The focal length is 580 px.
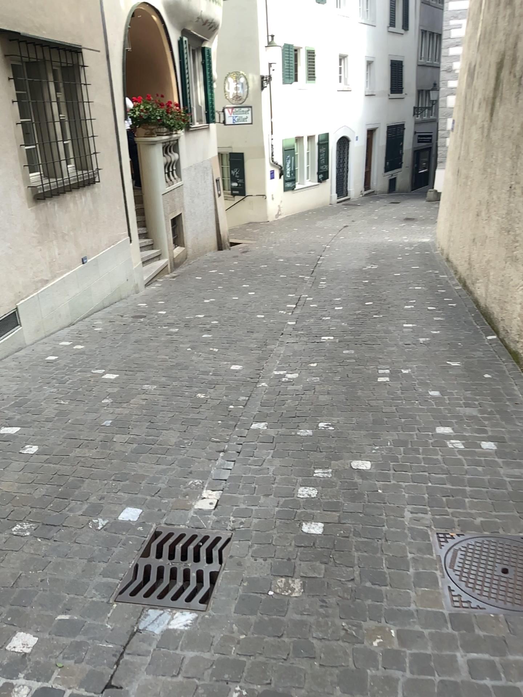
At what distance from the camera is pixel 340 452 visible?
3320 mm

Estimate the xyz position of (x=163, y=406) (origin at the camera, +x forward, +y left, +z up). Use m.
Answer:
(4.05, 0.68, -0.45)

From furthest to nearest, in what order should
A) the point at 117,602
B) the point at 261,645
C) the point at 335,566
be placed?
the point at 335,566, the point at 117,602, the point at 261,645

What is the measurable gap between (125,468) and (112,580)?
0.92 meters

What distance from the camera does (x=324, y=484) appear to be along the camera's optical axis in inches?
117

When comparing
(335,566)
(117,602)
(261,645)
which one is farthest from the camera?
(335,566)

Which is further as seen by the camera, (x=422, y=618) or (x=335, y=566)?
(x=335, y=566)

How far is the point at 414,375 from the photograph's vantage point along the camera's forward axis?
4484 mm

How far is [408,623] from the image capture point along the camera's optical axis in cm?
203

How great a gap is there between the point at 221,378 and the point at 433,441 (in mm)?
1786

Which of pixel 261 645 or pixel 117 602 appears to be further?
pixel 117 602

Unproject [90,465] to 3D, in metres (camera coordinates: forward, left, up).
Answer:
(3.20, 0.94, -0.69)

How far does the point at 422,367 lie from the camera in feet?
15.2

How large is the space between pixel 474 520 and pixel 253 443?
1.33 m

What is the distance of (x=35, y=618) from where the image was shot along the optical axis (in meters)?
2.09

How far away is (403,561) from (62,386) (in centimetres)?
296

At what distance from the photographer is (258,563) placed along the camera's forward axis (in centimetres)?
240

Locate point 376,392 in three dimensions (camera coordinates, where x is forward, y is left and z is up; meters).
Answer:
(4.21, -0.84, -0.37)

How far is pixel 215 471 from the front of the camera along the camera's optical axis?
3162 mm

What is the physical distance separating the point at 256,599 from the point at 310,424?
1.61m

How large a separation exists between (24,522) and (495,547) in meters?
2.09

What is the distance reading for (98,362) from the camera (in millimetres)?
4938
